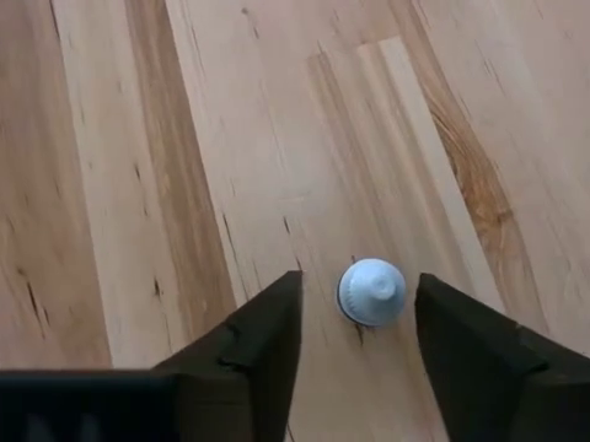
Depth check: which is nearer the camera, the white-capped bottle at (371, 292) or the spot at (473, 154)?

white-capped bottle at (371, 292)

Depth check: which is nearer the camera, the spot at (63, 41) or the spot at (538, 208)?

spot at (538, 208)

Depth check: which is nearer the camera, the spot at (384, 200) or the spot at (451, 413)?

spot at (451, 413)

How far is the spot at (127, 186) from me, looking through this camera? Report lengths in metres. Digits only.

0.160

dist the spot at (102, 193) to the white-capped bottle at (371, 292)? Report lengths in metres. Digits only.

0.116

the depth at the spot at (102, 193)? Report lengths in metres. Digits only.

0.160

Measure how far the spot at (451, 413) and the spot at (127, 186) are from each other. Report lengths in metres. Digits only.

0.137

